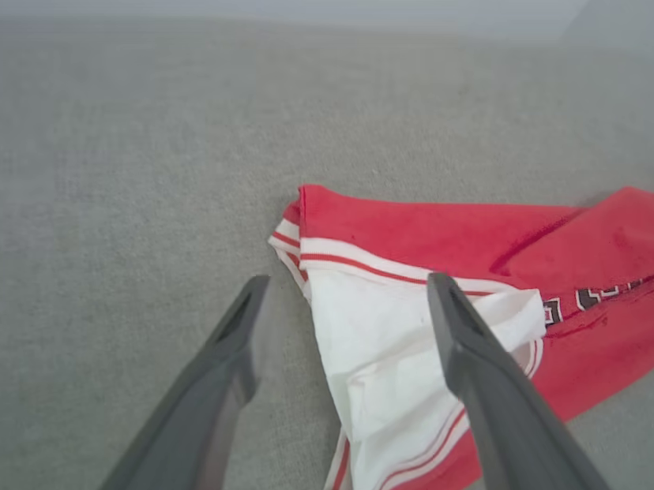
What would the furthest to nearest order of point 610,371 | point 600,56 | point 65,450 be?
point 600,56
point 610,371
point 65,450

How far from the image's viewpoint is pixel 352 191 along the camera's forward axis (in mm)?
256

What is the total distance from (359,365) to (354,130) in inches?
6.32

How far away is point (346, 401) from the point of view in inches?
8.19

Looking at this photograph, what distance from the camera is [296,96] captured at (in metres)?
0.277

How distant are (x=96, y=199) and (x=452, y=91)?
0.276m

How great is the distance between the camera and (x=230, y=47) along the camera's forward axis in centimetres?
28.4

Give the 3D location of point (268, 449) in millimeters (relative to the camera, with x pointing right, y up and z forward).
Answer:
(-29, -103, 203)

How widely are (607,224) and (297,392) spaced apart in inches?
10.39

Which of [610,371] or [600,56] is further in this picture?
[600,56]

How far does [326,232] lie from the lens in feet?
0.776

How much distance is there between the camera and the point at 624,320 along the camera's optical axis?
27.9cm

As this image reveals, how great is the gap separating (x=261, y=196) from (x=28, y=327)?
0.438ft

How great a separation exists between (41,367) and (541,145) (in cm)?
37.4

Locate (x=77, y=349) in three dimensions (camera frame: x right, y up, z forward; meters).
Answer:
(-0.121, -0.050, 0.197)

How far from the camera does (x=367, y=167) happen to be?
0.265 m

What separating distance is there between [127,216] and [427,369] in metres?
0.187

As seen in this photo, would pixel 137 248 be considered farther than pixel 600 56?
No

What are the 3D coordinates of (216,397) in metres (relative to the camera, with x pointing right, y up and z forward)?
(-0.020, -0.028, 0.075)

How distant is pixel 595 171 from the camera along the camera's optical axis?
325mm

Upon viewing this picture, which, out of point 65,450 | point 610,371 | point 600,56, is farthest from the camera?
point 600,56

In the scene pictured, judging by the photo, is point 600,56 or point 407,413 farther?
point 600,56

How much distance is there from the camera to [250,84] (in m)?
0.273
